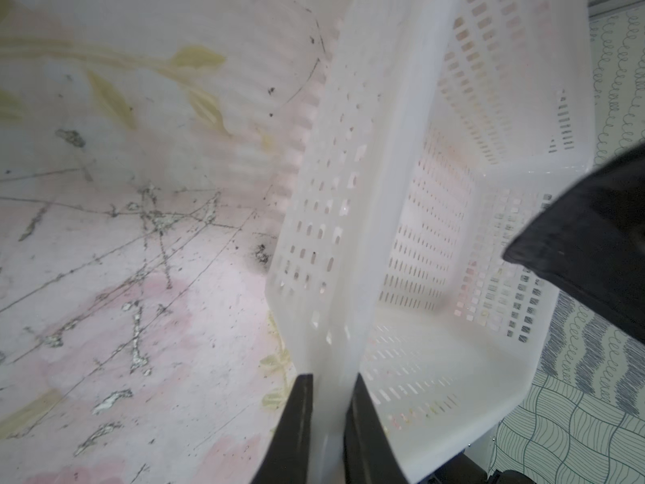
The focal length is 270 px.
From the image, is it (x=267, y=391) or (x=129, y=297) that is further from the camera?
(x=267, y=391)

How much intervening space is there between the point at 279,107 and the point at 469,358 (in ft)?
0.887

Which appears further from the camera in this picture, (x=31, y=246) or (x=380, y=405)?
(x=380, y=405)

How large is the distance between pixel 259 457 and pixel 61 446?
5.02 inches

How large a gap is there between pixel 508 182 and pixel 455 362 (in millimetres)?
211

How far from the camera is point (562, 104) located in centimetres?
21.3

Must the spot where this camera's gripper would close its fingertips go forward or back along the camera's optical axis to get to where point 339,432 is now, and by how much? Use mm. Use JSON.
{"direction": "back", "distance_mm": 18}

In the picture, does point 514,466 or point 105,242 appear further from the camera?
point 514,466

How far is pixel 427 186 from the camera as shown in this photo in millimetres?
274

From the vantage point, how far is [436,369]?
0.215 meters

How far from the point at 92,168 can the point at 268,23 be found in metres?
0.122

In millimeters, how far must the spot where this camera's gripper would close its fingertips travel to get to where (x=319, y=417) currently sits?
17

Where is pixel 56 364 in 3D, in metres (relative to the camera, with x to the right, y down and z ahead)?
(-0.128, 0.055, 0.134)

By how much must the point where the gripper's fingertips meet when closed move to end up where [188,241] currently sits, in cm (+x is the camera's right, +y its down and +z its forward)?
(-7.9, -4.9, 6.1)

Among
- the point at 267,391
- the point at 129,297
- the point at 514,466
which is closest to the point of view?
the point at 129,297

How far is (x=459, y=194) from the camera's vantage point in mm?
315

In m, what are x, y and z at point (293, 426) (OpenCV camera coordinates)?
(-0.007, 0.045, 0.071)

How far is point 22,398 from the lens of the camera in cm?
12.9

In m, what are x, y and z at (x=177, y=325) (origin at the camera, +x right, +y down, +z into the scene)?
(-0.085, 0.046, 0.163)

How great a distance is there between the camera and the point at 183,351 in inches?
6.62

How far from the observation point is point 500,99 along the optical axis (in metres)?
0.219

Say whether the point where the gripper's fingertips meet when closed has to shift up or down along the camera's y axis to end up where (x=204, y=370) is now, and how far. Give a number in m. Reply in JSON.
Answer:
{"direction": "down", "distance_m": 0.029}

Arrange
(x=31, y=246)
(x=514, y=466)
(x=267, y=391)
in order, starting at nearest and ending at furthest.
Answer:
(x=31, y=246) < (x=267, y=391) < (x=514, y=466)

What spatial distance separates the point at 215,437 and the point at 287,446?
0.542ft

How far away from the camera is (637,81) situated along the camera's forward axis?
48.8cm

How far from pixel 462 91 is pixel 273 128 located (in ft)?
0.525

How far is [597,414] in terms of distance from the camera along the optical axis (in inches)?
18.88
